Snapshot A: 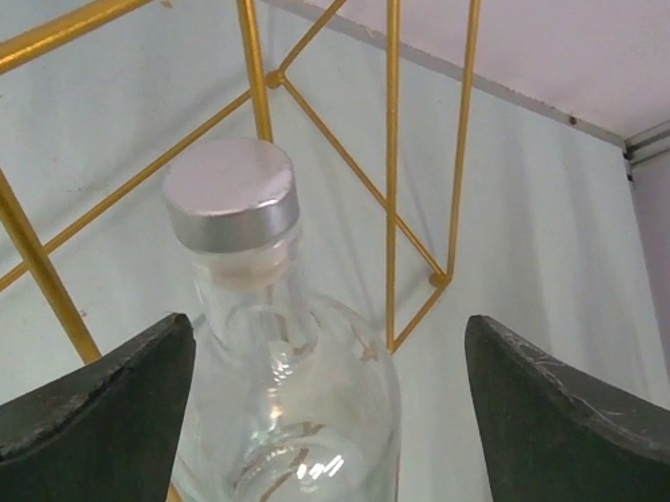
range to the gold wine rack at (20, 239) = 12.7 centimeters
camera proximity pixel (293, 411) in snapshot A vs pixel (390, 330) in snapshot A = pixel (293, 411) in snapshot A
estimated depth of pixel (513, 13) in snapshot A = 49.8 centimeters
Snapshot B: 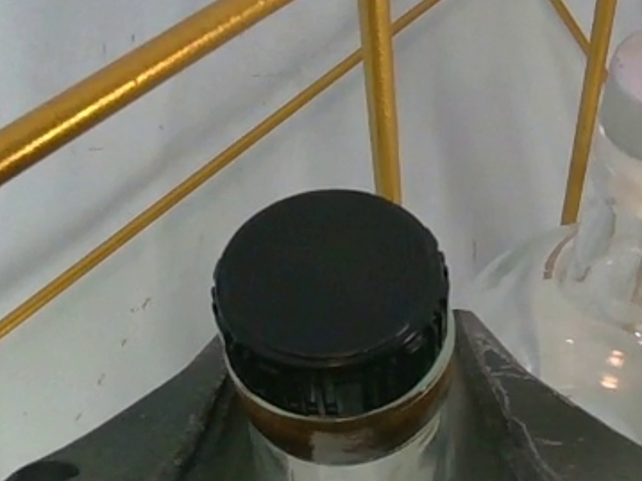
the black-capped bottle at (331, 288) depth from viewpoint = 9.0 centimeters
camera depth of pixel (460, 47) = 38.3 centimeters
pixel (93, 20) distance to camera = 30.7 centimeters
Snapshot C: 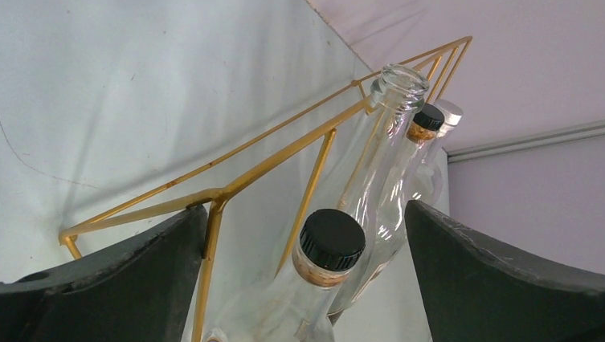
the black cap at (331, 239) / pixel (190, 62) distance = 30.5 centimeters
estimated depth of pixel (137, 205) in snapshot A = 33.6 centimeters
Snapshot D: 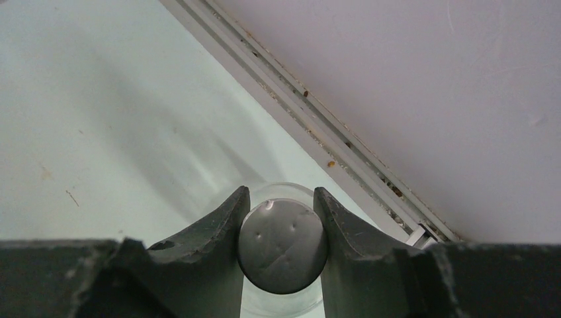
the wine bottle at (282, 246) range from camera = 10.2 centimeters
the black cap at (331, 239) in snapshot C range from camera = 14.6 centimeters
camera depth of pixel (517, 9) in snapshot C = 55.3 centimeters
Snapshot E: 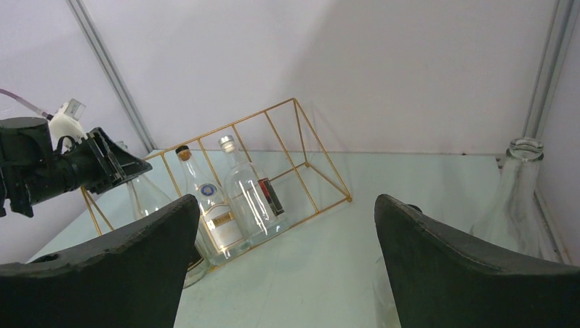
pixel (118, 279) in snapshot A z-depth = 31.8 centimeters
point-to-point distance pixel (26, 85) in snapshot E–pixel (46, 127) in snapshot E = 56.7 centimeters
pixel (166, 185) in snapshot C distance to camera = 33.0 centimeters
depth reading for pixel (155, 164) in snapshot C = 32.6 centimeters
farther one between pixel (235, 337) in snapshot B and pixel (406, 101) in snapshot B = pixel (406, 101) in snapshot B
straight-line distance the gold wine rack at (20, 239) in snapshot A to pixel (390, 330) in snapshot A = 30.7 centimeters
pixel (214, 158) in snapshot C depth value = 37.9 centimeters
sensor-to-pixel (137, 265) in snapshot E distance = 9.1 centimeters
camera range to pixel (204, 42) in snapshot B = 9.7 centimeters
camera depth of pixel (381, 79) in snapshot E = 78.0 centimeters
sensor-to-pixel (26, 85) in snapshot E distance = 81.8 centimeters
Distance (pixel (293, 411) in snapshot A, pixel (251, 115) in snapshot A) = 26.3 centimeters
